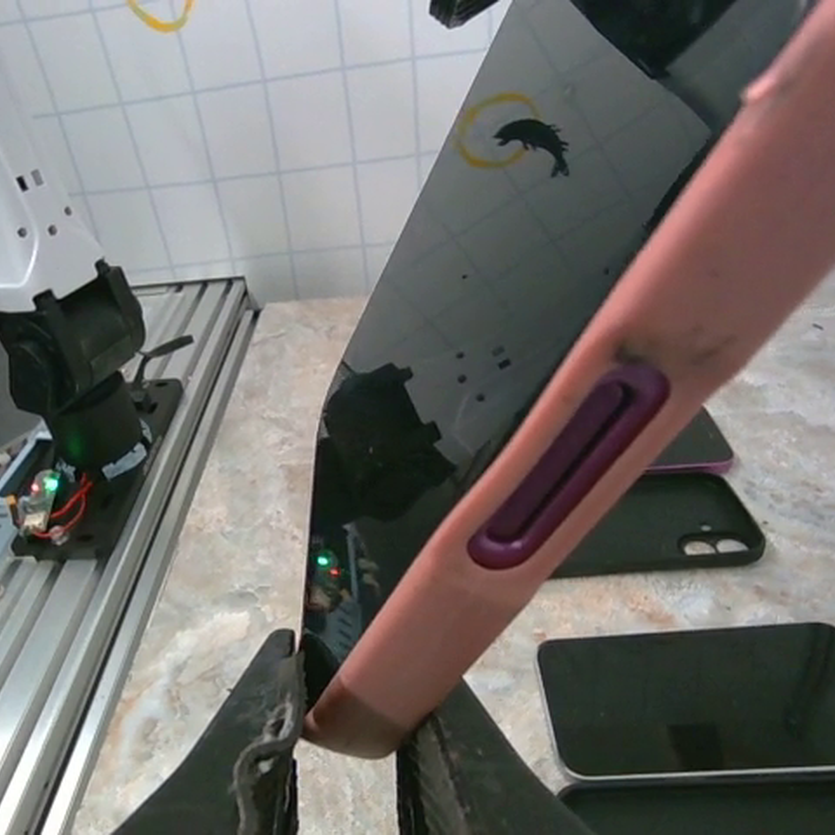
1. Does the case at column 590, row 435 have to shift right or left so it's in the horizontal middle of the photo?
left
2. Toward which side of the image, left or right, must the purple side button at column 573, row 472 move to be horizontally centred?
left
